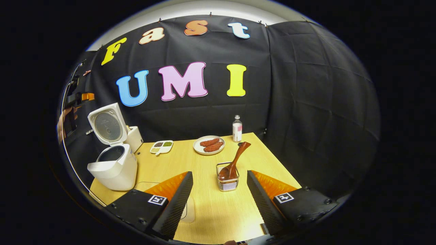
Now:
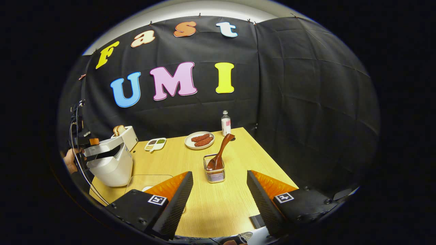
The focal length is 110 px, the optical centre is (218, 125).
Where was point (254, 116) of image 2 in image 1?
[263, 121]
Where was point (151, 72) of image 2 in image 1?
[159, 71]
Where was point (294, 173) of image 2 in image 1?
[300, 179]
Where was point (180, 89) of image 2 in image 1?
[189, 90]
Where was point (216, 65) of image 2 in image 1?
[228, 67]
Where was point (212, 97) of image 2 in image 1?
[222, 100]
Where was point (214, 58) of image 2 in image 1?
[225, 59]
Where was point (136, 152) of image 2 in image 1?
[140, 154]
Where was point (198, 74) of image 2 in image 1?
[209, 75]
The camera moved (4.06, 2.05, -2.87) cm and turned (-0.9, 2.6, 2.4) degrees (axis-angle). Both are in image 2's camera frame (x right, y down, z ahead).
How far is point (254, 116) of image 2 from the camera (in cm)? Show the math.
Match in image 1: (263, 121)
Lens distortion: small
With the camera's turn undone = (263, 121) rotated by (0.9, -2.6, -2.4) degrees = (257, 118)
Parallax in x = 257 - 254 = 3 px, too small to triangulate
Estimated depth ≈ 105.8 cm
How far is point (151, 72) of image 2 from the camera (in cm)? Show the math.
Match in image 1: (159, 71)
Lens distortion: too large to triangulate
Estimated depth ≈ 64.3 cm
